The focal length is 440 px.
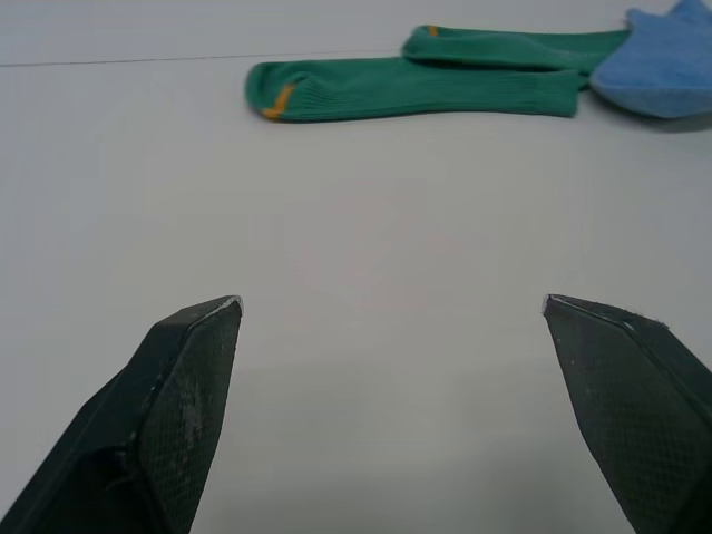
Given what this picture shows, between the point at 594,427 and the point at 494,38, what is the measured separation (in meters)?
0.301

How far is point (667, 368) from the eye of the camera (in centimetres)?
6.3

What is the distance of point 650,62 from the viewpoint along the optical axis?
0.281m

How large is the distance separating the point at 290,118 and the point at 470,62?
0.129 meters

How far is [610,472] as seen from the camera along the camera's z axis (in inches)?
2.99

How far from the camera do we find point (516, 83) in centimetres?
27.7

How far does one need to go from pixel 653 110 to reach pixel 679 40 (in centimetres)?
11.1

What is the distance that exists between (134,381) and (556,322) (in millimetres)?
82

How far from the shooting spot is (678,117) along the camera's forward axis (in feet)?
0.832

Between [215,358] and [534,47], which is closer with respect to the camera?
[215,358]

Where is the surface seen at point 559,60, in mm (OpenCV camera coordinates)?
(139, -140, 296)

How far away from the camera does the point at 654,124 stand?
251mm

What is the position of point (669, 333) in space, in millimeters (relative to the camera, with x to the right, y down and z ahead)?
(50, 11, 70)

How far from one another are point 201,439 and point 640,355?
0.072 meters

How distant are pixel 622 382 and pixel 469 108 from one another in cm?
22.6

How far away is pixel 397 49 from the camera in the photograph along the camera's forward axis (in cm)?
34.4

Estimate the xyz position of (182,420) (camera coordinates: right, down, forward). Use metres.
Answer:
(-0.027, 0.024, 0.067)

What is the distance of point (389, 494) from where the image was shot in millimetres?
92

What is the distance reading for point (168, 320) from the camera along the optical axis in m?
0.077

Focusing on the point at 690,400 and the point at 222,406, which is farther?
the point at 222,406

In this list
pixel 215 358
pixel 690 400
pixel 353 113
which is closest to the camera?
pixel 690 400

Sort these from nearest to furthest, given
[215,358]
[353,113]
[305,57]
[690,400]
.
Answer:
[690,400], [215,358], [353,113], [305,57]
